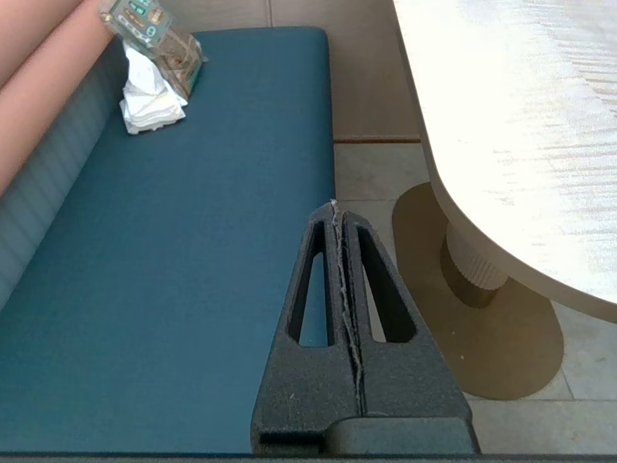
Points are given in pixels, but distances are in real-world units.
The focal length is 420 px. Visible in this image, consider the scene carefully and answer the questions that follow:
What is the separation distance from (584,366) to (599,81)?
31.71 inches

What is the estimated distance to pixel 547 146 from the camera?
1.310 feet

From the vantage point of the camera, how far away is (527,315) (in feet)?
3.52

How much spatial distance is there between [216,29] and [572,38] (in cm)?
106.6

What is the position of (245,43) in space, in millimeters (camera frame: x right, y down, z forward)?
(-184, -543, 1216)

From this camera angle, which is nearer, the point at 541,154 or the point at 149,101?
the point at 541,154

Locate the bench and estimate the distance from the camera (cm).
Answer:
[154,269], 67.4 cm

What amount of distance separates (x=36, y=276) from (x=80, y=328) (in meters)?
0.15

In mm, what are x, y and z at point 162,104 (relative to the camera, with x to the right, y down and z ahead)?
(-321, -278, 916)

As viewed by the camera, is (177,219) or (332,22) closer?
(177,219)

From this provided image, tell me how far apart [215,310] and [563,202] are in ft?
1.52

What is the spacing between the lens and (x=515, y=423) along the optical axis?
36.89 inches

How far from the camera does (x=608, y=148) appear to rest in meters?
0.40

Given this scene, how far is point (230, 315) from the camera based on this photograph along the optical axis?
2.021ft

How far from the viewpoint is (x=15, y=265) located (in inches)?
26.09

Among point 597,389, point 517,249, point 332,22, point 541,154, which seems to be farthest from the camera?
point 332,22

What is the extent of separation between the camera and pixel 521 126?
42.2cm

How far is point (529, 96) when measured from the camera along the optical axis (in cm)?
45.7
